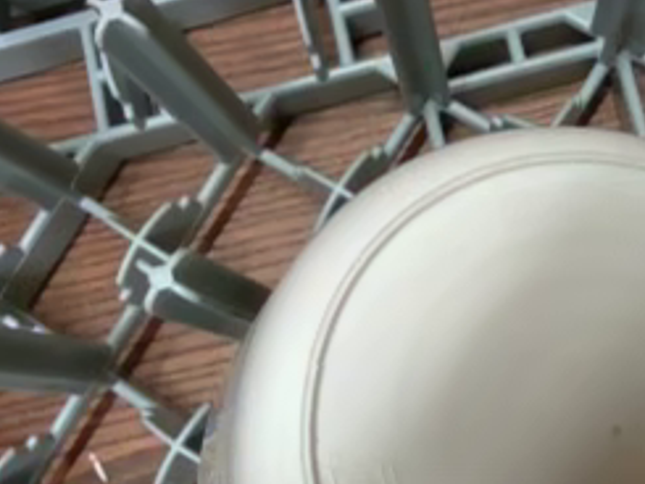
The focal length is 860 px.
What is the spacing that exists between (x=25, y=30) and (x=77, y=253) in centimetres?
6.2

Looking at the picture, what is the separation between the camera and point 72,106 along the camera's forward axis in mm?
255

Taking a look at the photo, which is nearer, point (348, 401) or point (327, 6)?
point (348, 401)

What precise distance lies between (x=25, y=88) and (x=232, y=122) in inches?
3.04

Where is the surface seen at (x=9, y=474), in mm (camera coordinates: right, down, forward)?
(-79, 60, 223)

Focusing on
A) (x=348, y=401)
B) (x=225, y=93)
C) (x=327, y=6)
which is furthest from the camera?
(x=327, y=6)

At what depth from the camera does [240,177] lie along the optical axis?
245mm

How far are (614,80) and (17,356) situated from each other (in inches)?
6.37

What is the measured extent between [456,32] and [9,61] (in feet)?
0.410

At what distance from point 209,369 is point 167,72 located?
0.086 meters

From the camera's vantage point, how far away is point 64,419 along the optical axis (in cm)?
23.4

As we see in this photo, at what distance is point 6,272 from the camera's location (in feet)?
0.788

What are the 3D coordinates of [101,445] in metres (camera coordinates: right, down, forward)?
(-0.060, 0.057, 0.239)

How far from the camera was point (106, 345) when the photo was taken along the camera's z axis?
23.1 cm

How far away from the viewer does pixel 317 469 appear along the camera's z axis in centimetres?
10.4

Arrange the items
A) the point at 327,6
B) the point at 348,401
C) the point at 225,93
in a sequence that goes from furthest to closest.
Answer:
the point at 327,6, the point at 225,93, the point at 348,401

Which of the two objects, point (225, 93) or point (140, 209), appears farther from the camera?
point (140, 209)

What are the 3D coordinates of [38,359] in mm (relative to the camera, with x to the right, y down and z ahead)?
(-63, 27, 197)

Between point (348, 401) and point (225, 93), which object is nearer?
point (348, 401)

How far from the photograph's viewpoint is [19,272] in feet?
0.798

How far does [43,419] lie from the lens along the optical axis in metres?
0.244

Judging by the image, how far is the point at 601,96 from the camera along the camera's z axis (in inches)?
8.96

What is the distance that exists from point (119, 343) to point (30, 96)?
0.256 feet
